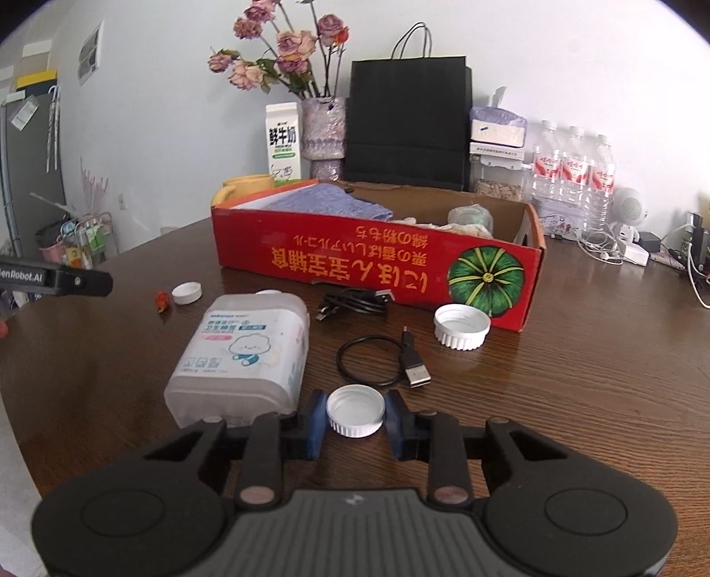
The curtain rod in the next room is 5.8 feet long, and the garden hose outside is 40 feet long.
**Question:** Determine whether the cotton-swab tub at (242, 355) is located at a distance greater than 4 inches from the camera. Return a boolean.
**Answer:** true

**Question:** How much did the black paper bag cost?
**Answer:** I can't tell its price.

**Question:** How far is the cotton-swab tub at (242, 355) away from point (601, 235) (inches)? Roughly is fine.
**Answer:** 26 inches

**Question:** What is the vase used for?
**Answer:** It is used for holding flowers.

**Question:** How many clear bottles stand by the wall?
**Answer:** There are three clear bottles by the wall.

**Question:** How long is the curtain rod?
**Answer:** 5.8 feet

**Question:** How far away from the viewer does the white cap at (355, 409) sit (inches)? Roughly is fine.
**Answer:** 6 inches

